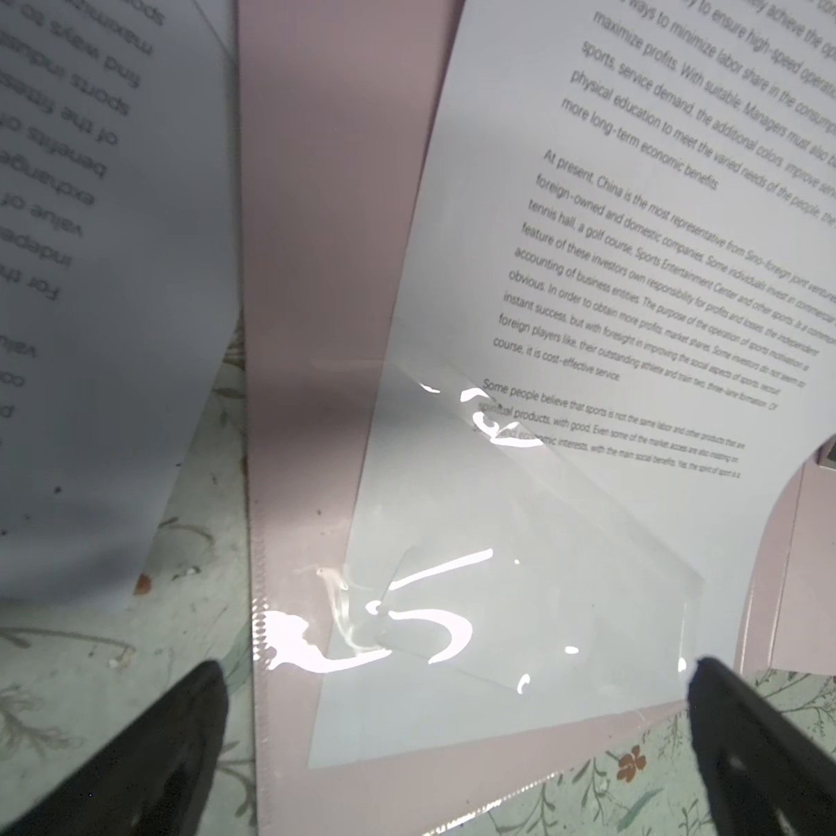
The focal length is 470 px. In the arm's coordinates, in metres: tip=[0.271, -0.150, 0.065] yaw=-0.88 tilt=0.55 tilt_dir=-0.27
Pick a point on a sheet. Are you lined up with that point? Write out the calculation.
Sheet: at (12, 274)
Where the gripper would land: (371, 571)
Gap right in the picture: about -0.073 m
Gap up in the picture: about 0.077 m
Picture right, in the arm's axes = (cos(yaw), sin(yaw)) = (cos(-0.88), sin(-0.88)) = (0.637, -0.771)
Picture up, in the arm's axes = (-sin(yaw), cos(yaw)) = (0.771, 0.637)
Move = gap right * picture right + gap up * picture up = -0.073 * (0.637, -0.771) + 0.077 * (0.771, 0.637) = (0.013, 0.105) m
Target = tip + move = (0.271, -0.150) + (0.013, 0.105) = (0.284, -0.045) m
Distance to move = sqrt(0.013^2 + 0.105^2) = 0.106 m
Lined up (within 0.02 m)? 0.106 >= 0.02, so no
